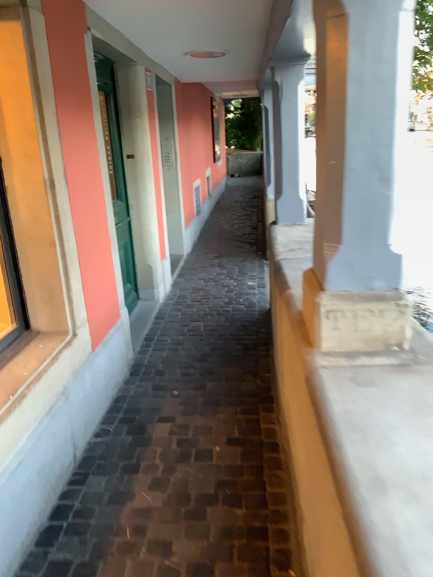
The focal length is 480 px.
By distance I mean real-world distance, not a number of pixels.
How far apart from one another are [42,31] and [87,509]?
192 centimetres

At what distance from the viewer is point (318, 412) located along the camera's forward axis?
1.22m

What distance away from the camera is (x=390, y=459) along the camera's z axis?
99cm

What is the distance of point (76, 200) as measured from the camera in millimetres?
2320

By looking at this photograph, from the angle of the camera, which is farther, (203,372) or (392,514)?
(203,372)

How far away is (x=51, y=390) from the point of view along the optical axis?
1979 millimetres

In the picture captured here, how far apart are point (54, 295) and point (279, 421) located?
115cm

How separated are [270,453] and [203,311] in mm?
1963

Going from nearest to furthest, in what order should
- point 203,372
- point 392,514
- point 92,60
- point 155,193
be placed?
point 392,514
point 92,60
point 203,372
point 155,193

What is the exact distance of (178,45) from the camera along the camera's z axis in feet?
11.9

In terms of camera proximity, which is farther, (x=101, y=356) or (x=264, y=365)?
(x=264, y=365)

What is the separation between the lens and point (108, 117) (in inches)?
147

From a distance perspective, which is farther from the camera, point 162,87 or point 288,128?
point 162,87

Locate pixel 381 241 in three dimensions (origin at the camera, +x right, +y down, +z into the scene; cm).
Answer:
(50, -12, 144)

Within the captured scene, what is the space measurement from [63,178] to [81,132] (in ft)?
1.43

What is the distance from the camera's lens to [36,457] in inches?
71.5

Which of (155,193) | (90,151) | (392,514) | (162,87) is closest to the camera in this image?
(392,514)

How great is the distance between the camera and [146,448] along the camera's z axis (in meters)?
2.24

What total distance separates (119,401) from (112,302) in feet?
1.93

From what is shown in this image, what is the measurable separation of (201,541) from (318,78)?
1562 mm

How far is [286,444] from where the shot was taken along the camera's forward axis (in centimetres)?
171

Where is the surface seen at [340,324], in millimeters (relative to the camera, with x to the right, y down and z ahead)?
(383, 130, 1473)

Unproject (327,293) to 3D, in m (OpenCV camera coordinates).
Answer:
(0.34, 0.03, 1.48)
